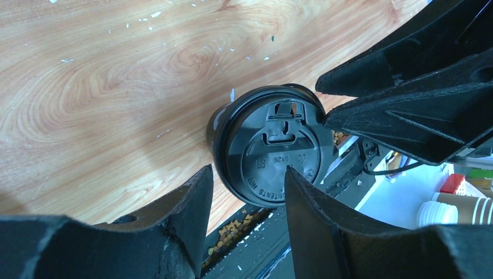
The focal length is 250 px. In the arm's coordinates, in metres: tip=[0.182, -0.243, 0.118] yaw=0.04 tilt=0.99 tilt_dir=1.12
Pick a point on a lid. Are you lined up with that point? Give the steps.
Lid: pixel (273, 146)
Spot straight below the gripper: (234, 167)
Offset right in the picture ≈ 0.024 m
Offset up in the picture ≈ 0.014 m
Picture right, in the arm's axes = (cos(yaw), sin(yaw)) = (cos(0.04), sin(0.04)) = (0.999, 0.040)
Picture up, in the arm's axes = (-sin(yaw), cos(yaw)) = (-0.040, 0.999)
Move = offset right × picture right + offset up × picture up = 0.024 × (0.999, 0.040) + 0.014 × (-0.040, 0.999) = (0.023, 0.015) m
New position = tip + move = (0.182, -0.243) + (0.023, 0.015) = (0.205, -0.228) m
Distance to move = √(0.023² + 0.015²) = 0.027 m
Lined up (within 0.02 m)? 0.027 ≥ 0.02, so no
